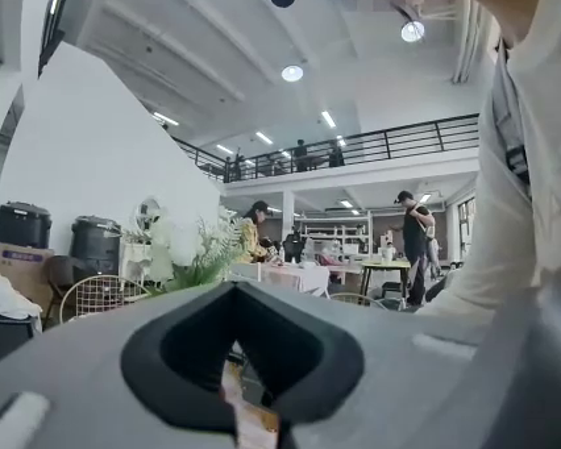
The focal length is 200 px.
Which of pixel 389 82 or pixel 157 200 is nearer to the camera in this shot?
pixel 157 200

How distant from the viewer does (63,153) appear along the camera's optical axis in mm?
1526

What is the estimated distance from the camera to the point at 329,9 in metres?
3.06

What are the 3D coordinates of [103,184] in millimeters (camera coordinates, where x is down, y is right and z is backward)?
(-471, -2514, -2101)

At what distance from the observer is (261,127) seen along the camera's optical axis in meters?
7.17

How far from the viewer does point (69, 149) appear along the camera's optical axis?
1.58 m

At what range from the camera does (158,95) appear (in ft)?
17.37

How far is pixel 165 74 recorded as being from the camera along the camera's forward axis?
14.649 ft

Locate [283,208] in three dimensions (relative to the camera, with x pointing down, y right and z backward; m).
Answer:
(-0.421, 0.096, -5.464)

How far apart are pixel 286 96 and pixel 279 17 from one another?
2.81 m

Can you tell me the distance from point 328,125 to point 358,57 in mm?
3224

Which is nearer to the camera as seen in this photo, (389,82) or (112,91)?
(112,91)

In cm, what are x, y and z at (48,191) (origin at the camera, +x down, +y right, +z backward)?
(-25.3, -286.5, -142.3)

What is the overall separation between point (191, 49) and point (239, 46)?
4.647 ft

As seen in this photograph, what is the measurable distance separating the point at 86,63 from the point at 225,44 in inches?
150.65

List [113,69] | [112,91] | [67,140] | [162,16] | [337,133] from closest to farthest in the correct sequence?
[67,140]
[112,91]
[162,16]
[113,69]
[337,133]

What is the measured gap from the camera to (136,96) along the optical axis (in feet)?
16.68

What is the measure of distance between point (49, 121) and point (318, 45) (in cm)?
614.3

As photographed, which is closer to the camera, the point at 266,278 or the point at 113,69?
the point at 266,278

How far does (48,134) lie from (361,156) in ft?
19.81

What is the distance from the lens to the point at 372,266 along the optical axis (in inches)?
108.53

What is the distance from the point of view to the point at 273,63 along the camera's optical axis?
15.409 feet

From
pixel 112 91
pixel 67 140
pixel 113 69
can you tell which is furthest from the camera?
pixel 113 69
